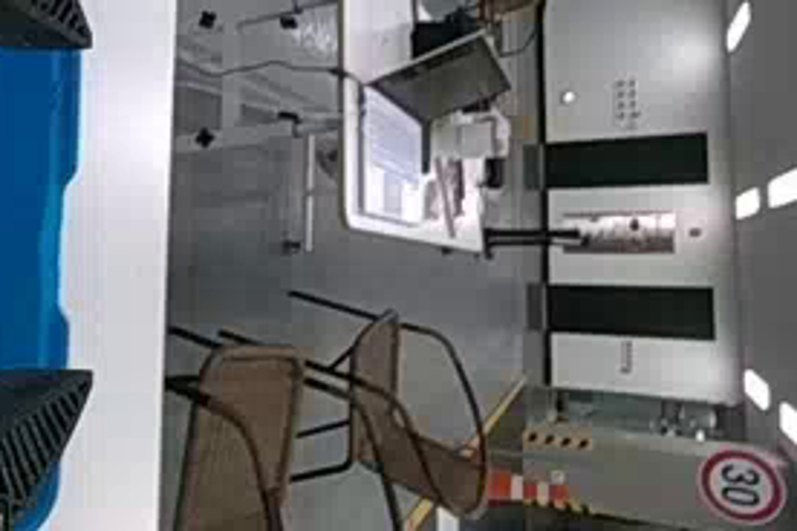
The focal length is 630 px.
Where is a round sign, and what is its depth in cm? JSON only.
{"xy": [743, 489], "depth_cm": 385.1}
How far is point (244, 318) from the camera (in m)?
2.099
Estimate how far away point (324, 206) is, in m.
2.690
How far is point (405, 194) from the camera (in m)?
1.372
